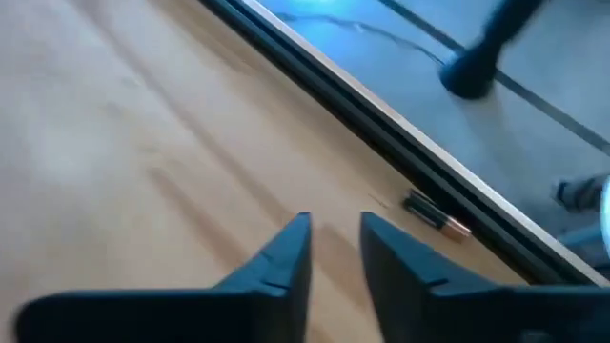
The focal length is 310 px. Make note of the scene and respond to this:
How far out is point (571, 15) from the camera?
5.814 ft

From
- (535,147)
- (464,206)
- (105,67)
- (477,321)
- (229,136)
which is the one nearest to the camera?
(477,321)

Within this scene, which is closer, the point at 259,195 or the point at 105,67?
the point at 259,195

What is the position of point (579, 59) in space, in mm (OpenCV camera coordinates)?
(1418, -591, 1616)

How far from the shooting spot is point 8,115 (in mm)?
240

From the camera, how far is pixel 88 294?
0.035 m

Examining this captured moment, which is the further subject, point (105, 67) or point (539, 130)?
point (539, 130)

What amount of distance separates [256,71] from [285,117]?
0.184ft

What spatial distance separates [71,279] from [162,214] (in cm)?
6.4

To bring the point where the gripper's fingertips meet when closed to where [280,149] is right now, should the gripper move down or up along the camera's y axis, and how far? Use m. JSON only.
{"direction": "up", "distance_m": 0.036}

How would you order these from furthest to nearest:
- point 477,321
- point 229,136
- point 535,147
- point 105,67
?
point 535,147
point 105,67
point 229,136
point 477,321

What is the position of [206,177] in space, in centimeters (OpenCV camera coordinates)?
(-7.7, 0.4, 22.9)

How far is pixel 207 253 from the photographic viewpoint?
0.205m

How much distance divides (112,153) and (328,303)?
191 millimetres

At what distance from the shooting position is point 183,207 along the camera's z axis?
0.715ft

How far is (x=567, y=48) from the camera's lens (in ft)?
5.416

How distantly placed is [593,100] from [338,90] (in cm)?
185.9

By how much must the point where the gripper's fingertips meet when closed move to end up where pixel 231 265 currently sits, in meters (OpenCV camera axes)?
(-0.063, 0.043, 0.094)

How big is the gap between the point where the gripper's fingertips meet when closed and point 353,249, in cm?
11.2

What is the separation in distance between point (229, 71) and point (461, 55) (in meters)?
1.380

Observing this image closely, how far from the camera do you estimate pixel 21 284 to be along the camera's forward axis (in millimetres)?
189

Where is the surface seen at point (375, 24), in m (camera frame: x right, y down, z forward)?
(0.336, -0.771, 1.612)

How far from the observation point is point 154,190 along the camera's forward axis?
0.222 metres

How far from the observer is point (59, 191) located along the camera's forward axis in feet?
0.709

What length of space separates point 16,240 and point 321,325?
0.672ft

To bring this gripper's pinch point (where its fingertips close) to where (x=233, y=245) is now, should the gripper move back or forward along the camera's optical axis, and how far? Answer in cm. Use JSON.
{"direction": "forward", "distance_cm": 10.0}

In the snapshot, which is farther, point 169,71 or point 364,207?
point 169,71
